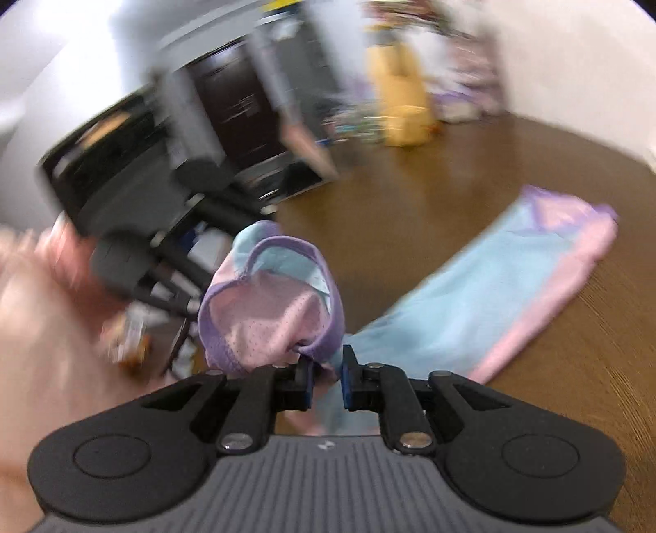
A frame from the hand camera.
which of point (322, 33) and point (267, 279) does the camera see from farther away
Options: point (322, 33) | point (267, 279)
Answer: point (322, 33)
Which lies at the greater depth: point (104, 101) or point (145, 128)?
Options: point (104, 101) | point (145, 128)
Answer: point (104, 101)
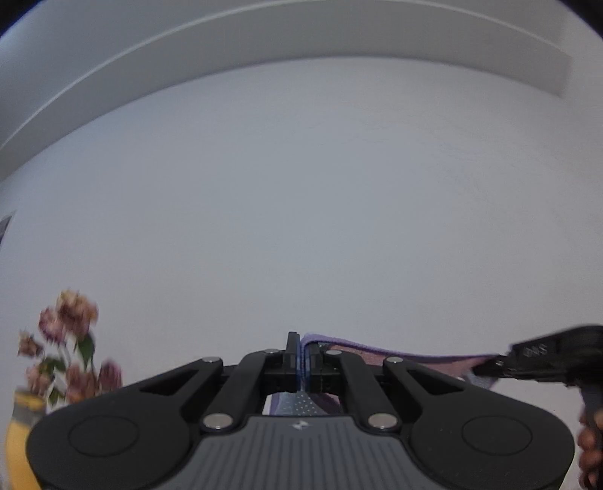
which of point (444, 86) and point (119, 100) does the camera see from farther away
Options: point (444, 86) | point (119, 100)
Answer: point (119, 100)
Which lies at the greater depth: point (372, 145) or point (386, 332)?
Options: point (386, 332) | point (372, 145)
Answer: point (372, 145)
